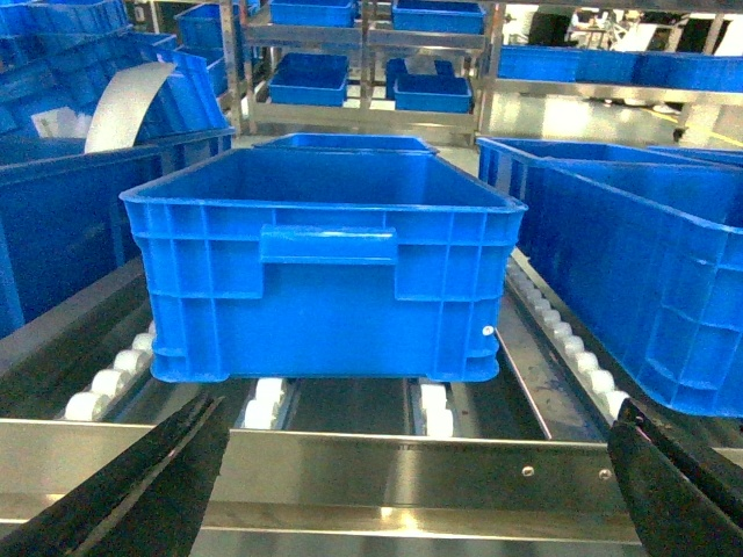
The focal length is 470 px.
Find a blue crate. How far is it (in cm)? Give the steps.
Position in the image: (297, 263)
Edges: (144, 265), (504, 263)
Size in the image = sqrt((504 - 144)^2 + (265 - 263)^2) = 360 px
Real size: about 28.7 cm
Depth = focal length * real size / size in the image = 470 * 28.7 / 360 = 37.5 cm
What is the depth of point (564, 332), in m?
0.55
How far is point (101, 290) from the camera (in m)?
0.54
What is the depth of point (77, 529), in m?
0.06
